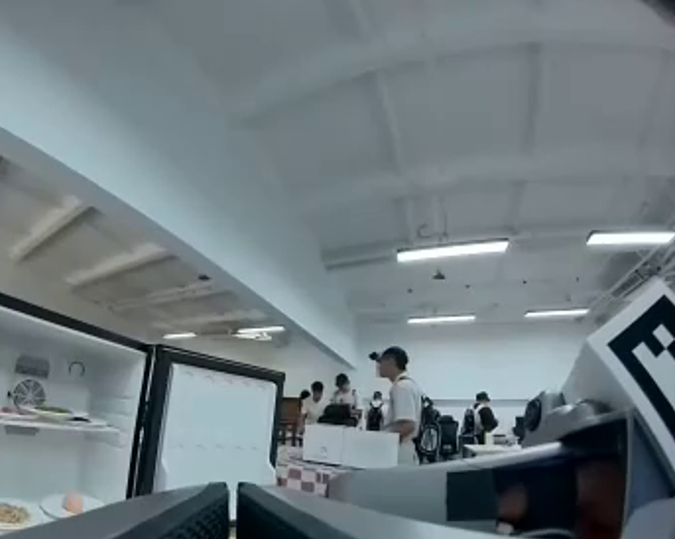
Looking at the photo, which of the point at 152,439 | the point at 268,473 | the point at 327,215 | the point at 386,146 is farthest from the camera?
the point at 327,215

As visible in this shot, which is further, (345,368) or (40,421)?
(345,368)

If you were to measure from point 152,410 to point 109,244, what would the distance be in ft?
14.77

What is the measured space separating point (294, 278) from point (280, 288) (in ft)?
1.48

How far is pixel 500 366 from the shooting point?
20.379 feet

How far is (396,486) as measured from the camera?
108 mm

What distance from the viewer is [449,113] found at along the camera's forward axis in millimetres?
3030

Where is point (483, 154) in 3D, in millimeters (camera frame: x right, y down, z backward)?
(1651, -1290, -3433)

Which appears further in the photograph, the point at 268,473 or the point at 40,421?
the point at 268,473

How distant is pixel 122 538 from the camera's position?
39mm

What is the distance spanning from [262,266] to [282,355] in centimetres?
320.7

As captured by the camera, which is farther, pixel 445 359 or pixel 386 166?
pixel 445 359

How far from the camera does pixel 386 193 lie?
387.7 centimetres

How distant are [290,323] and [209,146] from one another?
7.137 feet

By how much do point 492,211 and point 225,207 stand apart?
3.49m

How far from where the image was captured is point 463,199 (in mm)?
4016

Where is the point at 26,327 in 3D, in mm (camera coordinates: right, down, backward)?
(-564, 81, -345)

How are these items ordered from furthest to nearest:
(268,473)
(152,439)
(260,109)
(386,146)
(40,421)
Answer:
(386,146) > (260,109) > (268,473) > (152,439) > (40,421)

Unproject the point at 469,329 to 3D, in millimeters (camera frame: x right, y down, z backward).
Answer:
(2915, 1199, -6646)

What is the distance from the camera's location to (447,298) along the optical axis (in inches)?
241.90

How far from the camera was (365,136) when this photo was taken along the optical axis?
10.581 ft

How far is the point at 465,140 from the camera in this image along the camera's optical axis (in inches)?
129.58

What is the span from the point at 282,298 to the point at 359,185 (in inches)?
65.04
